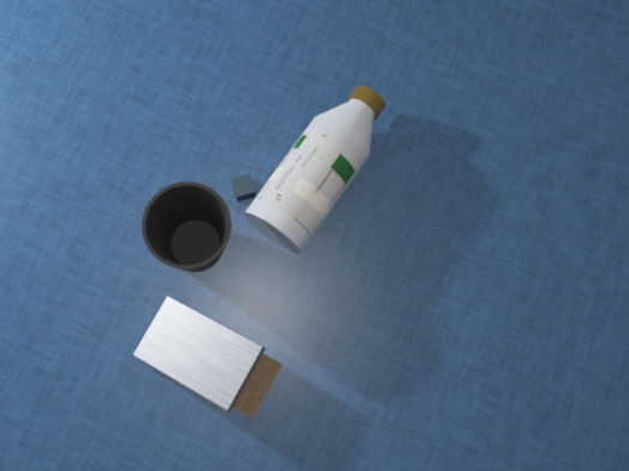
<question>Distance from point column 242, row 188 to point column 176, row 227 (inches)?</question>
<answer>2.6 inches</answer>
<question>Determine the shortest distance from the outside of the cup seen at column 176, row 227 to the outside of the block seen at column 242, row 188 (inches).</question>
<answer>1.0 inches</answer>
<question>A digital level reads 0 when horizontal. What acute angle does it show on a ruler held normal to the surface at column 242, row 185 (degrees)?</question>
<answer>90 deg</answer>
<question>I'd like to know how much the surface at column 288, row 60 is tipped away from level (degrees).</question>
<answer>0 deg</answer>
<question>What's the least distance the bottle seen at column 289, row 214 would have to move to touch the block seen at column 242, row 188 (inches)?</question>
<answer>0.3 inches</answer>
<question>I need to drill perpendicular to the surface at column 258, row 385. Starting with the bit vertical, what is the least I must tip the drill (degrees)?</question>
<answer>0 deg</answer>
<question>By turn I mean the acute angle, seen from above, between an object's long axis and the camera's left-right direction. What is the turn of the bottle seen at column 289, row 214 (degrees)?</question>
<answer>55 deg</answer>
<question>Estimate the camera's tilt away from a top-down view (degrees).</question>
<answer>13 deg</answer>
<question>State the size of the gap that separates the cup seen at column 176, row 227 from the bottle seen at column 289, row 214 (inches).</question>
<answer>0.7 inches</answer>
